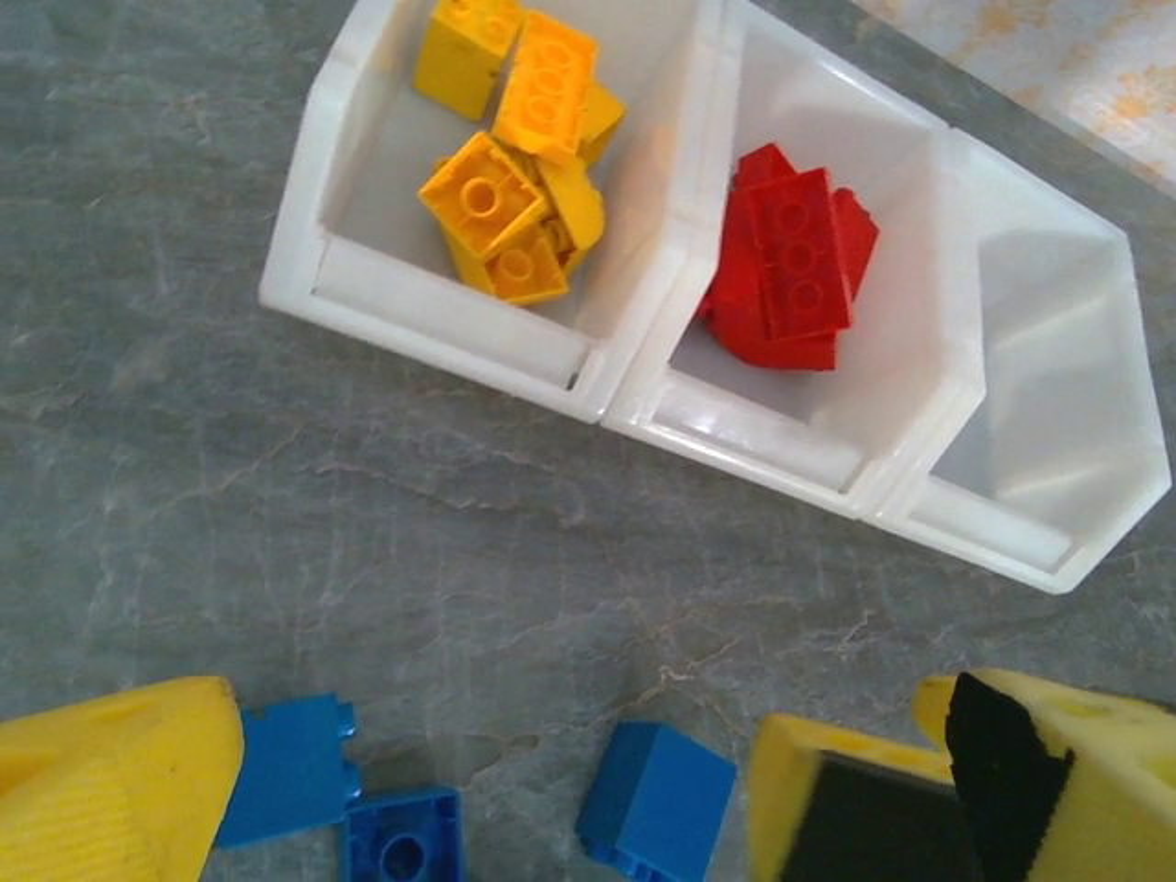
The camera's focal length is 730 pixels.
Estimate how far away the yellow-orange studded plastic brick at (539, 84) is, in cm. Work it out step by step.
Real size ≈ 3.1 cm
Edges: (512, 77), (587, 99)
Apparent size = √((587 − 512)² + (99 − 77)²) = 78 px
Distance = focal length × real size ÷ apparent size = 730 × 3.1 ÷ 78 = 29.0 cm
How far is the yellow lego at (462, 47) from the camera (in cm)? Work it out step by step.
Real size ≈ 3.1 cm
Edges: (427, 33), (502, 64)
Apparent size = √((502 − 427)² + (64 − 33)²) = 81 px
Distance = focal length × real size ÷ apparent size = 730 × 3.1 ÷ 81 = 27.9 cm
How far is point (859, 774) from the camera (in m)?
0.132
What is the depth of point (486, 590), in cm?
25.2
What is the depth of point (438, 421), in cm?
26.6
